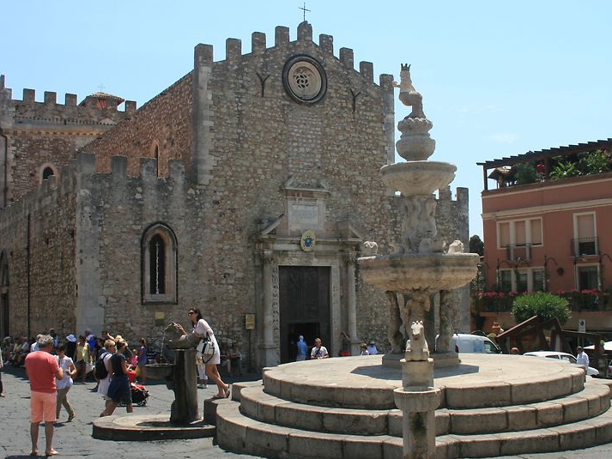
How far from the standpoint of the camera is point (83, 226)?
839 inches

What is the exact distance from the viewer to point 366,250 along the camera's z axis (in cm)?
1220

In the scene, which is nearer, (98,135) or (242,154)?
(242,154)

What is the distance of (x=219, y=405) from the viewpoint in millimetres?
11054

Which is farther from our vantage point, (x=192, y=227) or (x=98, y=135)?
(x=98, y=135)

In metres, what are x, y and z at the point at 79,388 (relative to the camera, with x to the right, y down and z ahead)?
(-5.59, 3.93, 19.07)

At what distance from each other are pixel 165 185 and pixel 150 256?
2.12m

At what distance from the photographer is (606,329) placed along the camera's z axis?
33685 mm

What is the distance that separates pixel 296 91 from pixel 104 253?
8.14 metres

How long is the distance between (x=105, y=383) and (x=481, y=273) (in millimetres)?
31862

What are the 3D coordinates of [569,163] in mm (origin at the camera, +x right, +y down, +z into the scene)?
(13349, -3354, 38224)

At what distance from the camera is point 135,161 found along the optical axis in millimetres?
28214

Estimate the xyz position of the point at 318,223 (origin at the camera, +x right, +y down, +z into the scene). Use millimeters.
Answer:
(420, -193, 24659)

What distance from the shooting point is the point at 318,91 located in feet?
83.0

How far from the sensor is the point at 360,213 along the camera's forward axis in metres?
25.5

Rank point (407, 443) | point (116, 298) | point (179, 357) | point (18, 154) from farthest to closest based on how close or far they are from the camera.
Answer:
point (18, 154) → point (116, 298) → point (179, 357) → point (407, 443)

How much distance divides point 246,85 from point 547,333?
1785 cm

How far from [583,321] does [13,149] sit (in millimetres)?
24350

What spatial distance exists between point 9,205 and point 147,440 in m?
23.9

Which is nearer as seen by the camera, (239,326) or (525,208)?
(239,326)

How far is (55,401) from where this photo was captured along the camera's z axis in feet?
31.3

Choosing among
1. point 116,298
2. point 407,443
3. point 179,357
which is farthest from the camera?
point 116,298

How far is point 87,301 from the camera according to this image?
69.1 feet
